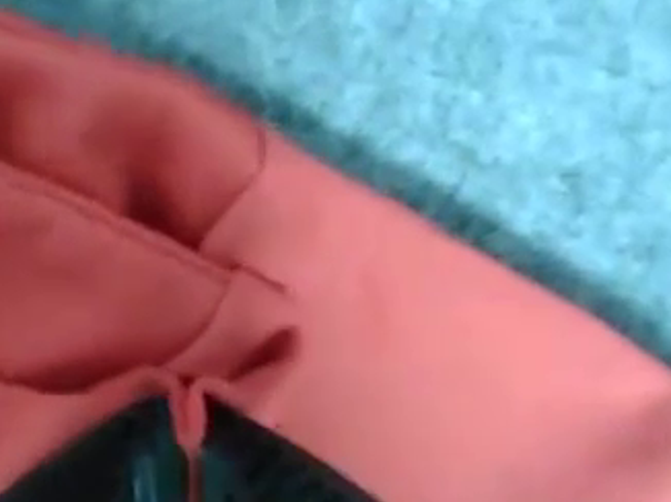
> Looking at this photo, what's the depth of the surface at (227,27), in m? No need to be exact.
about 0.11m
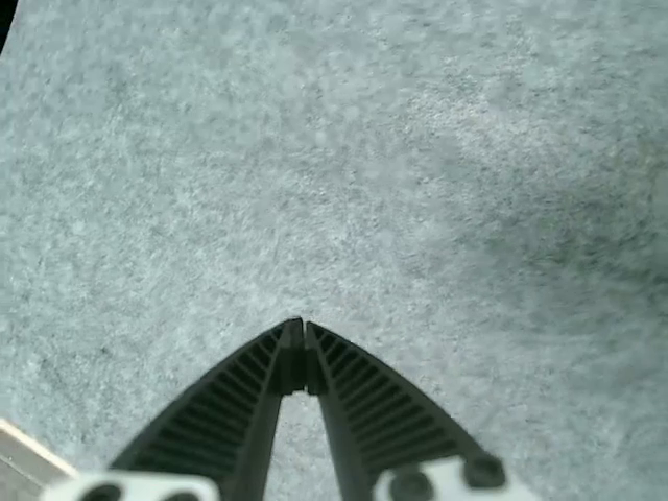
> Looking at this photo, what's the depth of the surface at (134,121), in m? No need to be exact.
about 0.29m
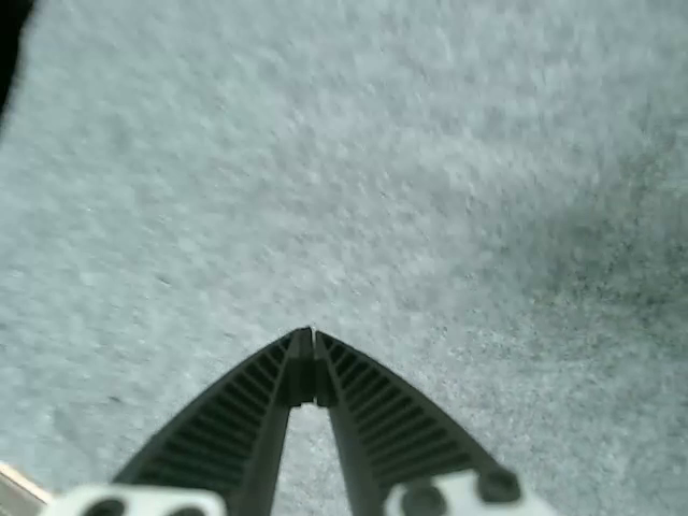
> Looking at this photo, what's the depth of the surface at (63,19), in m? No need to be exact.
about 0.33m
